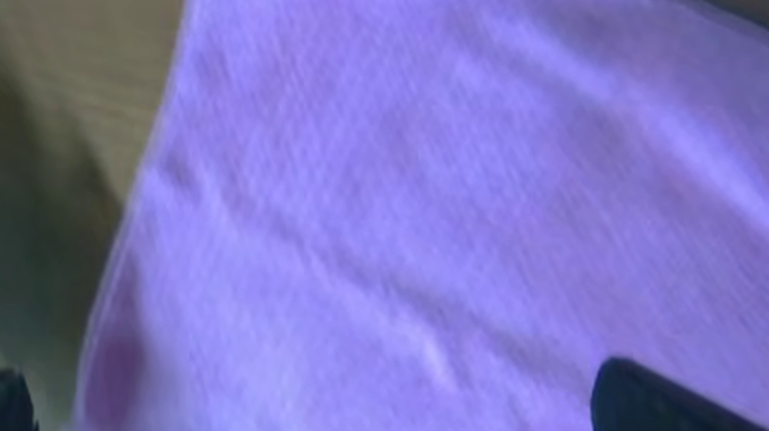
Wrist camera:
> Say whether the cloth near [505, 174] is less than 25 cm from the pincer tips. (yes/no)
Yes
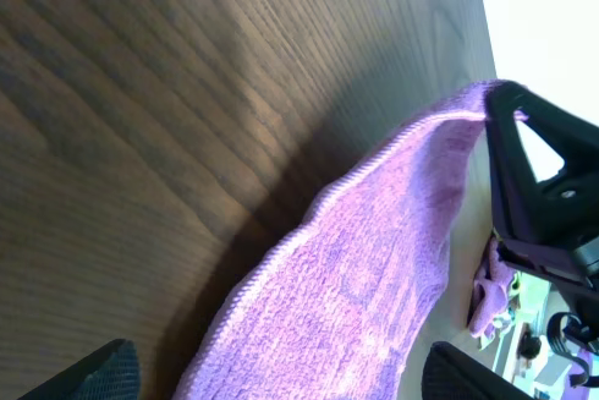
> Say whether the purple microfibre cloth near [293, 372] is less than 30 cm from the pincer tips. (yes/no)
Yes
